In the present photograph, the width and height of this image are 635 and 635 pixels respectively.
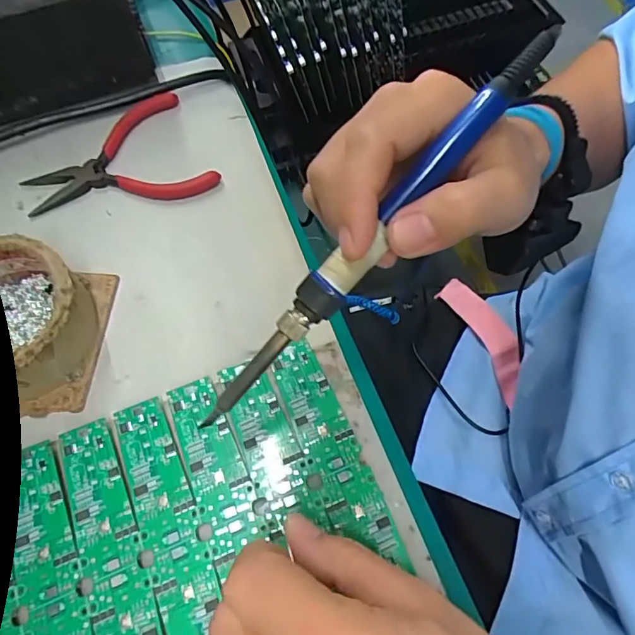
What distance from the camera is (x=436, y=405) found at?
0.450 metres

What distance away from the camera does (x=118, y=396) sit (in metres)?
0.272

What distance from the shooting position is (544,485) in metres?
0.340

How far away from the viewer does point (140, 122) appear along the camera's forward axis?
349 millimetres

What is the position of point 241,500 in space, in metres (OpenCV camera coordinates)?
(-0.038, 0.092, 0.241)

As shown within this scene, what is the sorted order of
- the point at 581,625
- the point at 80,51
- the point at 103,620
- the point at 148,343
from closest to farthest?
1. the point at 103,620
2. the point at 148,343
3. the point at 80,51
4. the point at 581,625

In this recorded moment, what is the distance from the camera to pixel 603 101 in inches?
14.26

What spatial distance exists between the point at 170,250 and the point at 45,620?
204 millimetres

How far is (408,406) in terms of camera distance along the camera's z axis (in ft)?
1.504

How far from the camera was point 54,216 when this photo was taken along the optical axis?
1.050 ft

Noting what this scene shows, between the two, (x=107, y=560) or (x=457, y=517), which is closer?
(x=107, y=560)

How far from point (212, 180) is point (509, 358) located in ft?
1.007

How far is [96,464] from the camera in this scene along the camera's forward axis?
24.8 cm

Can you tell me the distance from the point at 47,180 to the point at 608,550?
0.438 meters

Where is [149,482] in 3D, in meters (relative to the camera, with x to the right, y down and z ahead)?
(-0.085, 0.084, 0.244)

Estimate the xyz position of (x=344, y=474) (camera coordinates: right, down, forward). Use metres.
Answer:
(0.014, 0.080, 0.246)

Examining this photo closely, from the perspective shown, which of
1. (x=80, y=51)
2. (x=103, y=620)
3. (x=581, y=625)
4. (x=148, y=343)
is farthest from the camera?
(x=581, y=625)

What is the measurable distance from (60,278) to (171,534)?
0.143 m

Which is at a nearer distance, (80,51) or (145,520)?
(145,520)

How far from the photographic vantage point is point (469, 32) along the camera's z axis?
667 mm

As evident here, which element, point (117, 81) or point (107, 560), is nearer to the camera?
point (107, 560)

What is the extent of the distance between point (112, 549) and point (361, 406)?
0.142m

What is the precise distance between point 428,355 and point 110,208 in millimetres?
299
